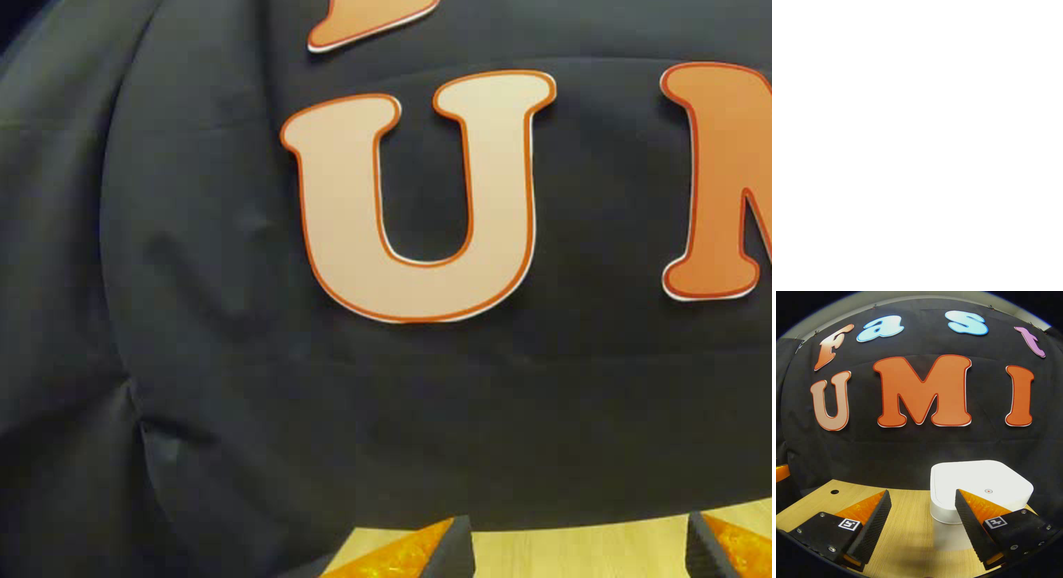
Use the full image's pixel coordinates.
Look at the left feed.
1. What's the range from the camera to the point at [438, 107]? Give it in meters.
0.374 m
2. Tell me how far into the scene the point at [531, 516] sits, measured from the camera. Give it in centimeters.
41.1 cm
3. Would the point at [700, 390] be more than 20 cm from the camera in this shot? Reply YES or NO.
YES
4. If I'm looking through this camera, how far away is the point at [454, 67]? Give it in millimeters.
369 mm
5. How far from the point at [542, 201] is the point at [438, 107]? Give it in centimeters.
13.7 cm
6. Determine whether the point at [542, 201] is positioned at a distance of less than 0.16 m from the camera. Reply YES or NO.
NO
